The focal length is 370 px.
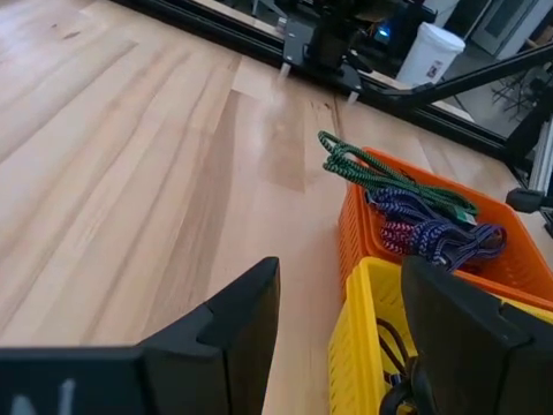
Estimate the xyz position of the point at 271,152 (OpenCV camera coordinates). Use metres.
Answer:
(-0.004, -0.054, 0.373)

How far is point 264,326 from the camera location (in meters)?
0.085

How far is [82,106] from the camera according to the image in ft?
1.052

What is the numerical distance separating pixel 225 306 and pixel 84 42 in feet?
1.366

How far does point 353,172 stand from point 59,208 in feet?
0.598

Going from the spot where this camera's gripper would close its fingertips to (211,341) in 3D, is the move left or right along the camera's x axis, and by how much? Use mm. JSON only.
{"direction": "left", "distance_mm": 30}

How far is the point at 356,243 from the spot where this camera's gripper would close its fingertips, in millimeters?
130

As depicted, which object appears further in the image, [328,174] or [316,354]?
[328,174]

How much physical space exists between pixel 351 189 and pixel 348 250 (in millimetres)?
60

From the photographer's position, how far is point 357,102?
56.2 cm

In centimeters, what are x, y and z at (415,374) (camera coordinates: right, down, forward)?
(7.5, 9.0, 19.4)

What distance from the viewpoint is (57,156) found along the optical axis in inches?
10.70

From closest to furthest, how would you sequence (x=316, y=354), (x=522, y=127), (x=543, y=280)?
(x=316, y=354), (x=543, y=280), (x=522, y=127)

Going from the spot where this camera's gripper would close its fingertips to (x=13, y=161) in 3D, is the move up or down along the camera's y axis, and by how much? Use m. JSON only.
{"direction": "up", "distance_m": 0.049}

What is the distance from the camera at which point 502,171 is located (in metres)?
0.586

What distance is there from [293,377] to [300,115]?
1.051ft

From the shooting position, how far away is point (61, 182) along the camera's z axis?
0.256m

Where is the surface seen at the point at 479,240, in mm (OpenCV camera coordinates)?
(143, 23, 249)

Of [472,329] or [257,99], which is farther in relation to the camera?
[257,99]

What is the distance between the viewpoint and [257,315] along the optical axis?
0.258ft

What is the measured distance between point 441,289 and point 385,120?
1.679 feet

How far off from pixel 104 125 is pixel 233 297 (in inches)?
11.06

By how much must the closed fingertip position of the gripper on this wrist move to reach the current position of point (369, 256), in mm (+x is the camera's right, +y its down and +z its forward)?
(30, 6, 88)

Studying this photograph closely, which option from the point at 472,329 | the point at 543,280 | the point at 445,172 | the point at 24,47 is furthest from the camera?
the point at 445,172

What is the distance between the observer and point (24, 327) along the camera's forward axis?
0.185 m

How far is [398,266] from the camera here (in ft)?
0.648

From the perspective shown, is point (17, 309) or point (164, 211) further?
point (164, 211)
